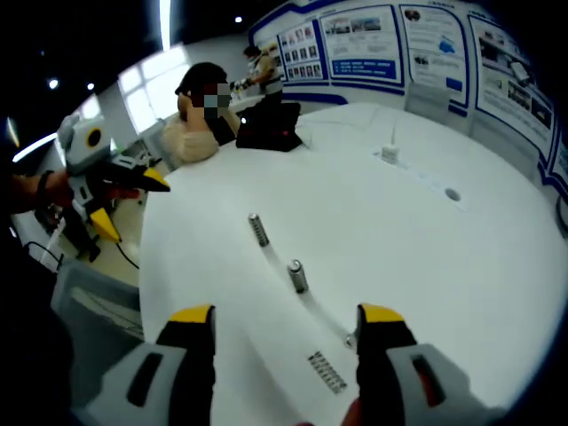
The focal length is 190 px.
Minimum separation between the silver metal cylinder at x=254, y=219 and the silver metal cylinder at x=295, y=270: 82 millimetres
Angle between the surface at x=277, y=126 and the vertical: 39 deg
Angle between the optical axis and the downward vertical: 48 deg
